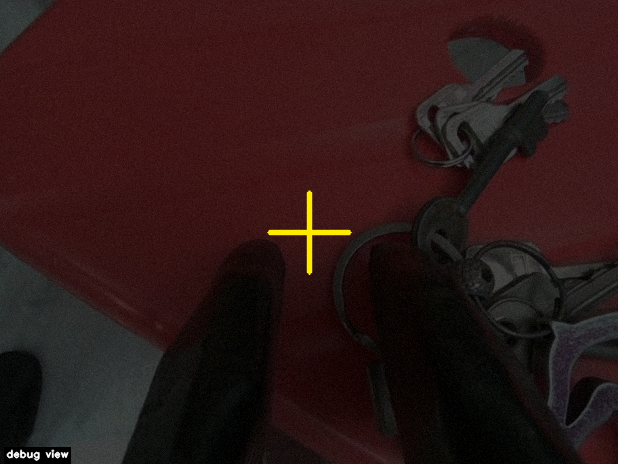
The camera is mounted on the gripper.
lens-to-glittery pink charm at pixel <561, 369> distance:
3.7 inches.
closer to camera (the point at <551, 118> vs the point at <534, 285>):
The point at <534, 285>.
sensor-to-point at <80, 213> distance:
4.3 inches.
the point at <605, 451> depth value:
3.7 inches.
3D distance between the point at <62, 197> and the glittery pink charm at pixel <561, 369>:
5.2 inches.
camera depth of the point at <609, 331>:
3.6 inches.
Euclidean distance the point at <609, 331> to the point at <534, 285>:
0.7 inches.
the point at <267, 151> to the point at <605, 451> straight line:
4.3 inches.
